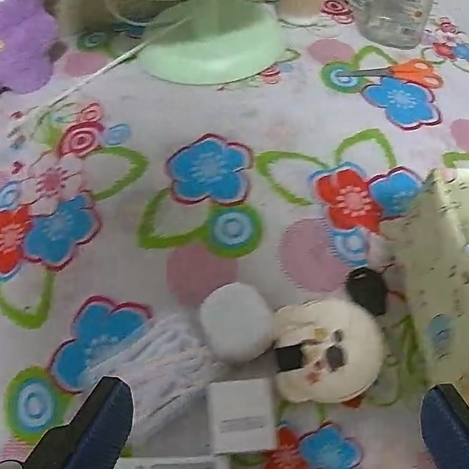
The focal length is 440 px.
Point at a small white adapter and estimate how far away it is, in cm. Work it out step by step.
Position in the image: (243, 415)
Opposite edges: (208, 419), (275, 414)
Size in the image = sqrt((275 - 208)^2 + (419 - 414)^2) = 67 px
True size: about 4.1 cm
Distance from the camera = focal length * true size / size in the image = 440 * 4.1 / 67 = 26.9 cm
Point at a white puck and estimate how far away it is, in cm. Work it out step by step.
Position in the image: (234, 322)
Opposite edges: (214, 290), (258, 356)
Size in the image = sqrt((258 - 214)^2 + (356 - 290)^2) = 79 px
True size: about 5.4 cm
Distance from the camera = focal length * true size / size in the image = 440 * 5.4 / 79 = 30.1 cm
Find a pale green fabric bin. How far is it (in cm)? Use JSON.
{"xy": [433, 254], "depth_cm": 25.8}
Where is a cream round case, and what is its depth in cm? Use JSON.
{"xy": [330, 350], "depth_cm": 29.3}
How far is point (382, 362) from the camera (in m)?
0.293
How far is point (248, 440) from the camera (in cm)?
24.9
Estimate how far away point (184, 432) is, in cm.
27.1
